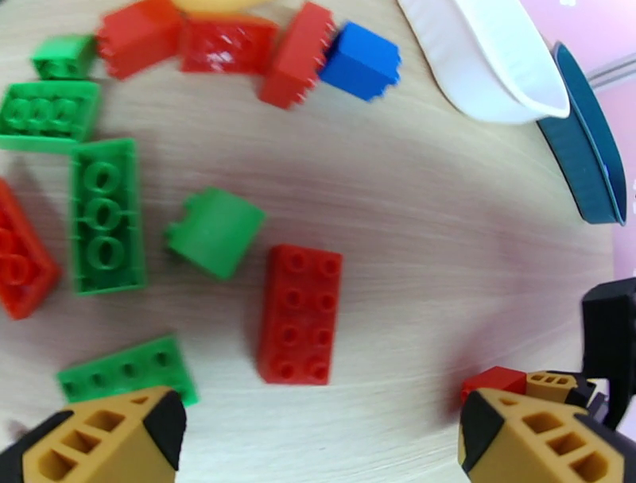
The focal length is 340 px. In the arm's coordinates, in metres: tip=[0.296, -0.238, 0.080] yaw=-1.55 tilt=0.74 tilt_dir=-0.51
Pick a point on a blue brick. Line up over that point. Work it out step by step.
Blue brick: at (362, 61)
Spot straight below the gripper: (274, 375)
Gap right in the picture ≈ 0.040 m
Gap up in the picture ≈ 0.161 m
Picture right, in the arm's axes = (cos(yaw), sin(yaw)) = (cos(-1.55), sin(-1.55)) = (0.021, -1.000)
Picture up, in the arm's axes = (-sin(yaw), cos(yaw)) = (1.000, 0.021)
Move = gap right * picture right + gap up * picture up = 0.040 * (0.021, -1.000) + 0.161 * (1.000, 0.021) = (0.162, -0.037) m
New position = tip + move = (0.296, -0.238) + (0.162, -0.037) = (0.458, -0.275) m
Length of the move = sqrt(0.162^2 + (-0.037)^2) = 0.166 m
Lined up to begin with (within 0.02 m)? 0.166 >= 0.02, so no
